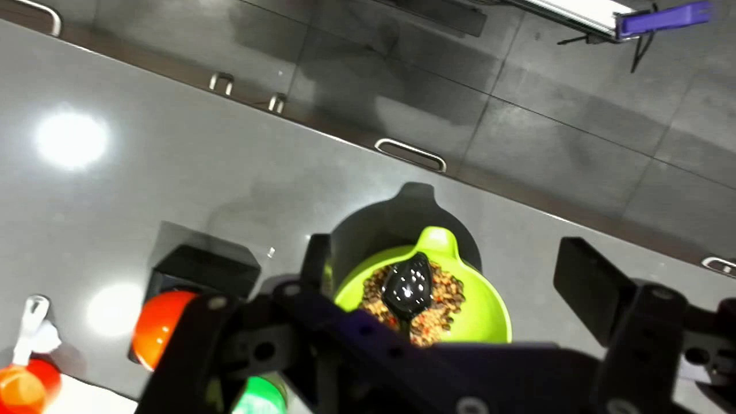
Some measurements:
Input: Please report the distance between the lens and pixel (99, 21). Answer in mm.
Output: 1183 mm
Input: Please report the distance between the lens and pixel (579, 374). Answer in mm.
Output: 87 mm
Input: Please report the distance between the lens and pixel (527, 117). Answer in mm.
Output: 1294 mm
